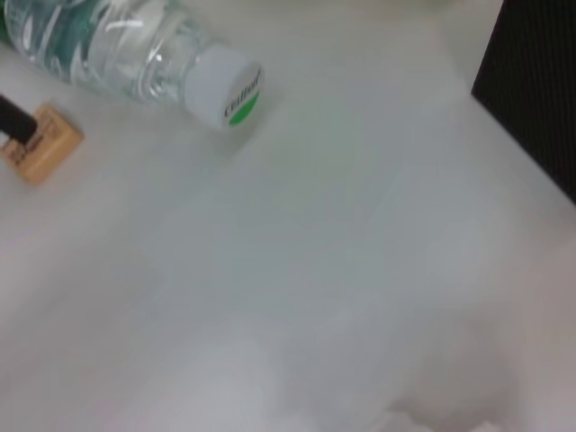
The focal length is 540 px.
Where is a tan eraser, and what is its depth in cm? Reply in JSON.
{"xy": [40, 143], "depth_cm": 24.4}
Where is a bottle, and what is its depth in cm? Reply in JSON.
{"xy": [135, 54], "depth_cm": 21.5}
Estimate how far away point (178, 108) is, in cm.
25.1
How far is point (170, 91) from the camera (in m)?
0.221
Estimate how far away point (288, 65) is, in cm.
24.8
